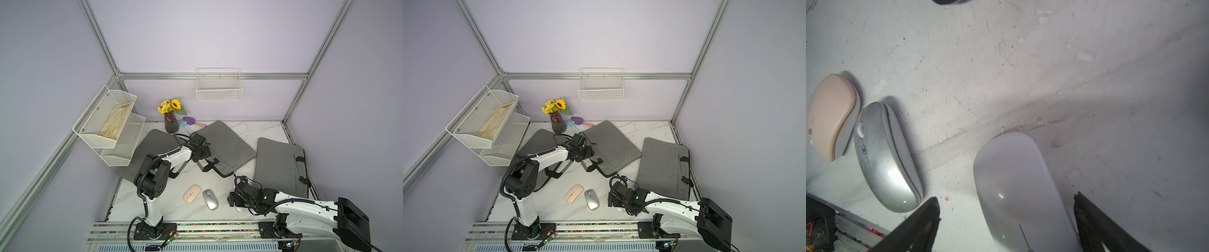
[request] Is the closest approach of the TCP's axis to the white mouse seen at 1015,178 within 4.1 cm? Answer in JSON.
[reply] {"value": true}
